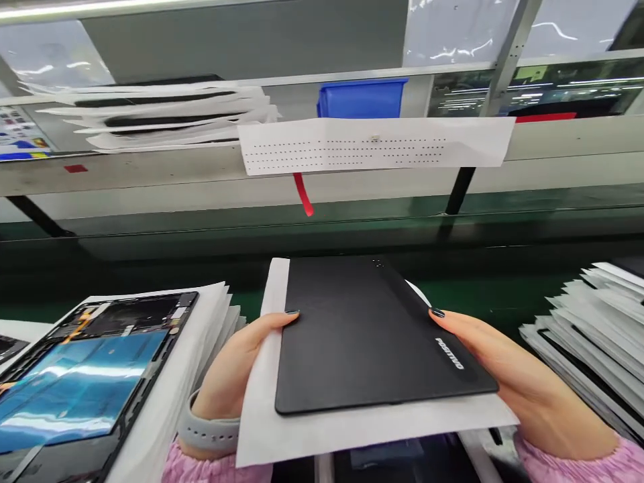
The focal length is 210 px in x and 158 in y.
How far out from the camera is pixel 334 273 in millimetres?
291

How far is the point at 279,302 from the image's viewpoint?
23.3 cm

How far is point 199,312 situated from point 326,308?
0.19m

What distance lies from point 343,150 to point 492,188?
1737mm

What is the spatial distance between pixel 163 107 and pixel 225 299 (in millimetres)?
317

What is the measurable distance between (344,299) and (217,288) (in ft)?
0.68

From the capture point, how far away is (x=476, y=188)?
1.42 m

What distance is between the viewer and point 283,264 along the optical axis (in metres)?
0.32

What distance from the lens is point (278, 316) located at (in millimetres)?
193

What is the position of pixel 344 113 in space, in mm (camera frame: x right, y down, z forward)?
(59, -438, 532)

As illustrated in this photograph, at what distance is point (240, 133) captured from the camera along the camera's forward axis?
8.54 inches

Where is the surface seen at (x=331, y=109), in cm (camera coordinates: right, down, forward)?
(2.3, -44.1, 51.9)

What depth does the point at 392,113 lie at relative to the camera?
1.732ft

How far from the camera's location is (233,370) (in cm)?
16.5

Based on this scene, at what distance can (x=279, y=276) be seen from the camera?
28.5 cm

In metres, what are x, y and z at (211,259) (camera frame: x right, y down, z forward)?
(-0.568, 0.126, 1.088)
